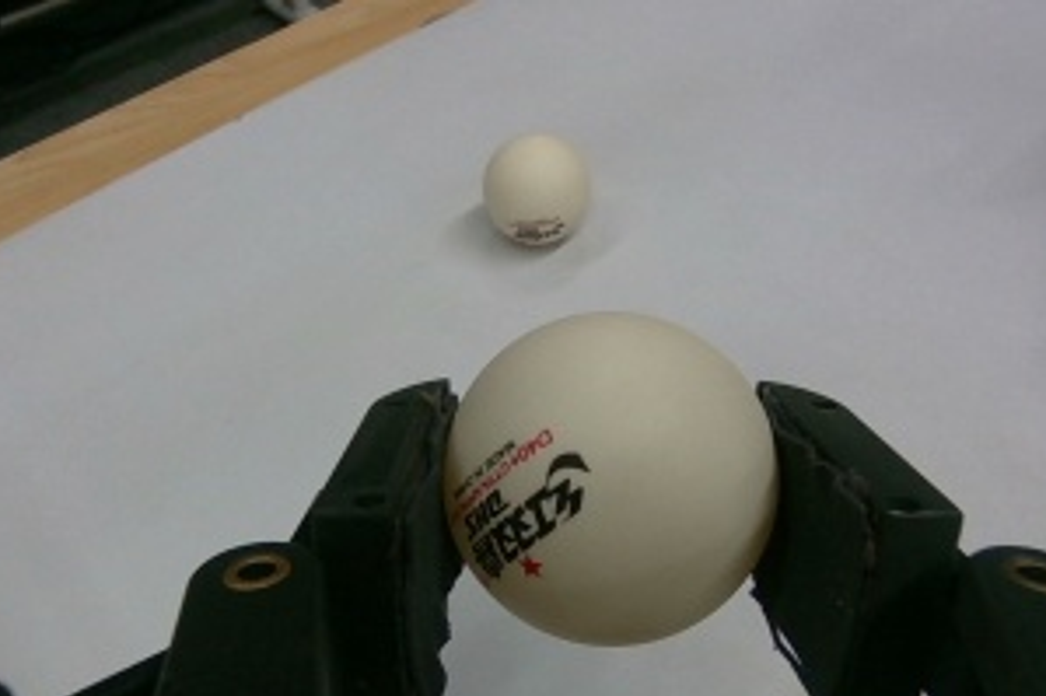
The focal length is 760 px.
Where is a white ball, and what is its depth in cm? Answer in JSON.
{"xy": [610, 463], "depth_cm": 6.8}
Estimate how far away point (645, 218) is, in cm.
30.4
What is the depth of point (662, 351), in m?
0.07
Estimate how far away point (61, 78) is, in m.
1.63
